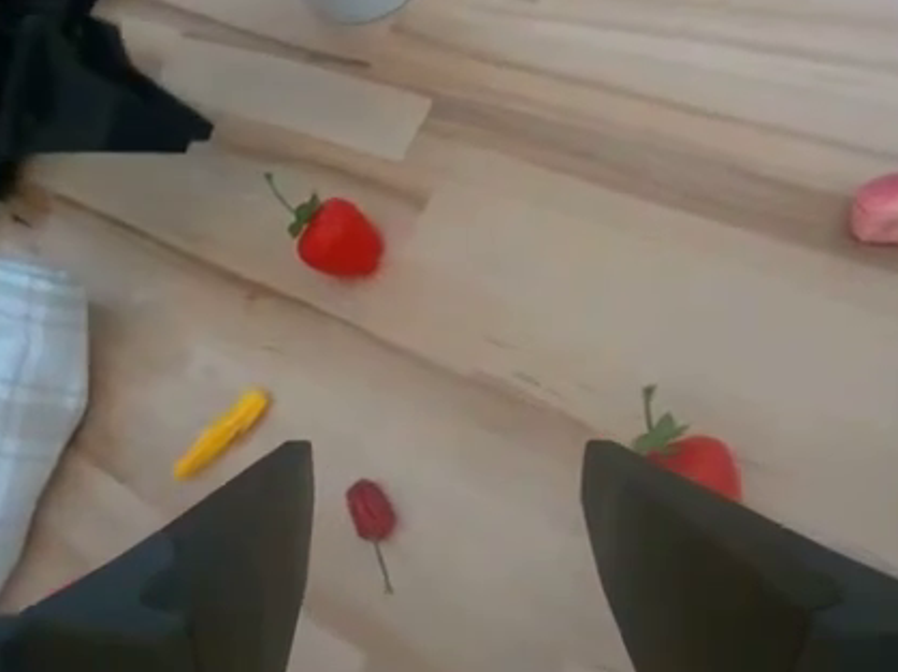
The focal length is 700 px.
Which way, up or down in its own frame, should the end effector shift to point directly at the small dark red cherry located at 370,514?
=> Shift down.
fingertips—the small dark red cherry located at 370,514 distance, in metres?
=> About 0.231 metres straight-line.
